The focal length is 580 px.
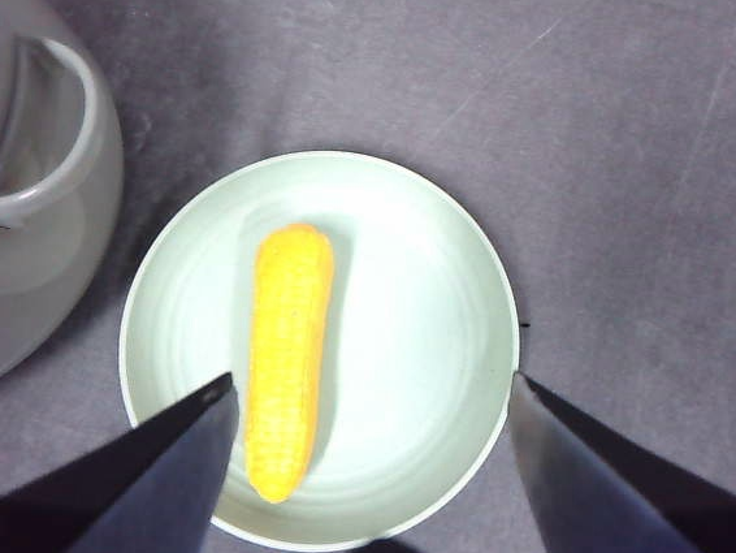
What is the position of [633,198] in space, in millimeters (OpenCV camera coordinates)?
(153, -45, 337)

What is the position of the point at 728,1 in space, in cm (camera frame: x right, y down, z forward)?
(22.7, -17.3, 36.6)

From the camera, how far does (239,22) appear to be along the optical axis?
0.369 meters

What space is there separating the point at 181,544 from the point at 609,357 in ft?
0.887

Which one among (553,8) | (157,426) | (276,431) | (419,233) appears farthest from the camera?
(553,8)

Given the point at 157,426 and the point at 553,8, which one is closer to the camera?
the point at 157,426

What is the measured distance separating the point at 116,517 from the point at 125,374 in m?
0.232

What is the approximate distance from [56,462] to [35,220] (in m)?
0.140

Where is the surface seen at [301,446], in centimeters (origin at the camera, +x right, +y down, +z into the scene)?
(-3.1, 8.0, 27.6)

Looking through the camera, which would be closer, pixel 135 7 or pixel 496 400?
pixel 496 400

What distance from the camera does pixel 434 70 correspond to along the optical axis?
1.178 ft

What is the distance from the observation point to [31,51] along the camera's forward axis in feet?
0.758

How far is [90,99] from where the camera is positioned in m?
0.221

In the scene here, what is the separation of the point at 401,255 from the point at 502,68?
0.136 meters

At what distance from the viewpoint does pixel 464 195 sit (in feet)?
1.116

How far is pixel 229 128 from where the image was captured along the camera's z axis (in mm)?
352

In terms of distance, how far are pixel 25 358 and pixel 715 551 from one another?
1.122ft

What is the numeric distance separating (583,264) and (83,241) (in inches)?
10.30

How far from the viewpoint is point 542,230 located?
33.4 cm

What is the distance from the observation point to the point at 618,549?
87 mm

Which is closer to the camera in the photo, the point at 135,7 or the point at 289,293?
the point at 289,293

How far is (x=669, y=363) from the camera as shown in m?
0.316

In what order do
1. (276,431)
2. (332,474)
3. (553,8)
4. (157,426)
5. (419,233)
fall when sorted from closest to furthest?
(157,426) < (276,431) < (332,474) < (419,233) < (553,8)
